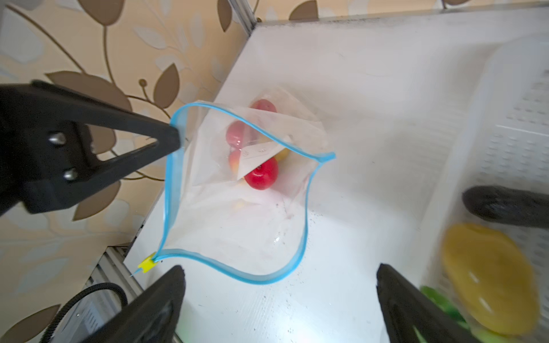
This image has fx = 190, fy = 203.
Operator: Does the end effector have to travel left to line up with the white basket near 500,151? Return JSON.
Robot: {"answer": false}
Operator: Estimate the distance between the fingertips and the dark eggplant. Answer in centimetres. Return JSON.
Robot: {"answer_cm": 26.5}
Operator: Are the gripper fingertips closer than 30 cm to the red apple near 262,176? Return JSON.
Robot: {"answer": true}
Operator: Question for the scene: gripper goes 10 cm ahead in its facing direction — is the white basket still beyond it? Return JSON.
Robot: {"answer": true}
